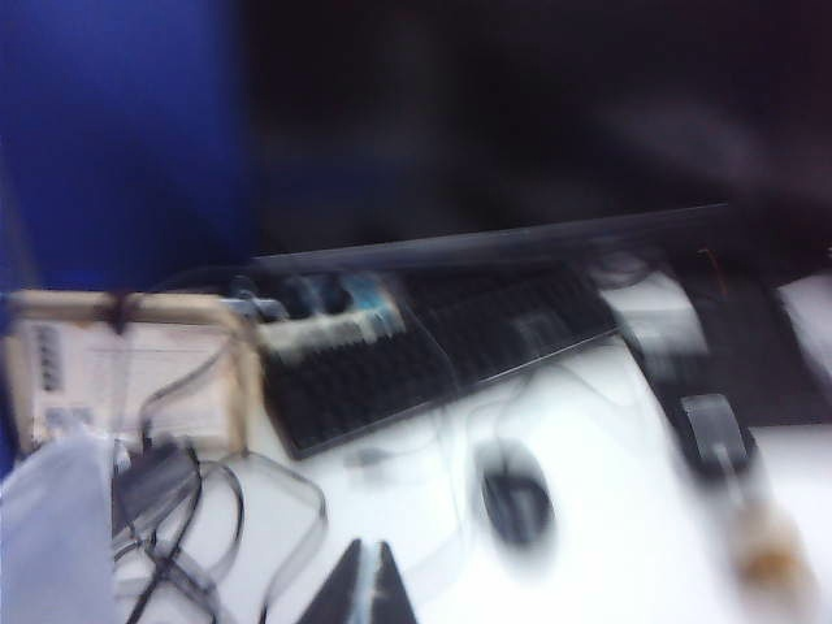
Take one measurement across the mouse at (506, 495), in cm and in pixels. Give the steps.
Actual size ≈ 6.3 cm
Endpoints: (484, 502), (545, 483)
Apparent size = √((545 − 484)² + (502 − 483)²) = 64 px
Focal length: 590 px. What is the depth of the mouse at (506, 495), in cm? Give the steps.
Distance from the camera = focal length × actual size / apparent size = 590 × 6.3 / 64 = 58.1 cm
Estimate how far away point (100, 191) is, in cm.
55.5
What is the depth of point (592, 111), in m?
0.595
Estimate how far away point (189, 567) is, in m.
0.477
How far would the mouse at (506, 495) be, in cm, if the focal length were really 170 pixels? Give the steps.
Distance from the camera = focal length × actual size / apparent size = 170 × 6.3 / 64 = 16.7 cm
